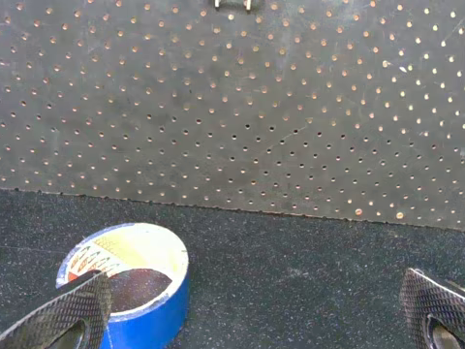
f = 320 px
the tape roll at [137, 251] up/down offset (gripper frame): Down: 11.5 cm.
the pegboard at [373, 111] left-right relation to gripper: Right.
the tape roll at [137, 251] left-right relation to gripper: Left.
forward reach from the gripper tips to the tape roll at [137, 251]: 13.9 cm.
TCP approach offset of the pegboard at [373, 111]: 25.1 cm.
